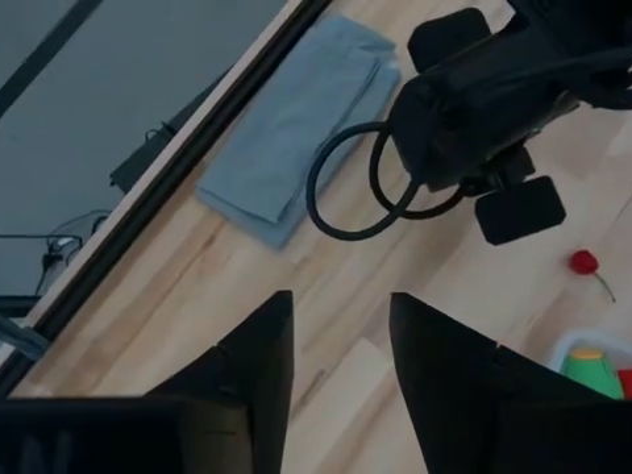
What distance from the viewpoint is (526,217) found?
31.6 cm

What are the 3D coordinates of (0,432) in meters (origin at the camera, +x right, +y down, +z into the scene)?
(-0.026, 0.016, 0.034)

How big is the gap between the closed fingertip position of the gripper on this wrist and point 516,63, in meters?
0.162

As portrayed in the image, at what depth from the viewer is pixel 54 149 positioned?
1365 millimetres

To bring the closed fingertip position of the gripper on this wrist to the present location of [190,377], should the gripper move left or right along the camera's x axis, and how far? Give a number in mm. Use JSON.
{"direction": "left", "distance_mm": 26}

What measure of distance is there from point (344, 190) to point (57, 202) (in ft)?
4.045

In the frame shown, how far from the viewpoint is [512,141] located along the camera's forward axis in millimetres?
224

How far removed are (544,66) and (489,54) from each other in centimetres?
2.6

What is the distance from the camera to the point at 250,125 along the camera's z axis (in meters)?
0.461

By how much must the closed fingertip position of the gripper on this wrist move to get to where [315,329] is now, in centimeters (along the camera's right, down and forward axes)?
(-0.8, 7.5, 32.7)

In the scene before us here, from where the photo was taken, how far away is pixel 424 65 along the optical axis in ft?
1.142

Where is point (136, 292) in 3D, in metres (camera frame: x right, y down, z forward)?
(-0.191, 0.059, 0.445)

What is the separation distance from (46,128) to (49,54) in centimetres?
26.6

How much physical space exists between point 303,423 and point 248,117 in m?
0.324

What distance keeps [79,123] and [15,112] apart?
230 mm

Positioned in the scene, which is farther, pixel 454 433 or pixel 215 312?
pixel 215 312

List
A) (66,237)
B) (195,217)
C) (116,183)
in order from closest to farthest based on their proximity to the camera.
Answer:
(195,217) < (116,183) < (66,237)

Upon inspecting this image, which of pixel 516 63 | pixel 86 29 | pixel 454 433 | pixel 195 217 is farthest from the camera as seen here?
pixel 86 29

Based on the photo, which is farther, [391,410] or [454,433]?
[391,410]

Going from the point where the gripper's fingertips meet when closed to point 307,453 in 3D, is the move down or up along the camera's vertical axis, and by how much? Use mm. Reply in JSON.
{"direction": "down", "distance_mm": 195}

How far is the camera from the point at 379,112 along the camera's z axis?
46.0 centimetres

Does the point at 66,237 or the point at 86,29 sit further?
the point at 86,29

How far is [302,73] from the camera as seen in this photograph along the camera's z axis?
465 millimetres

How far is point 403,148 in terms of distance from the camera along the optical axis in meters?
0.260

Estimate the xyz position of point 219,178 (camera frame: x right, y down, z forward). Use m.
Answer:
(-0.102, -0.062, 0.449)

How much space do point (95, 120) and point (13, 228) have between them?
434 millimetres

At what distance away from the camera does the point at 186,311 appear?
44.1 centimetres
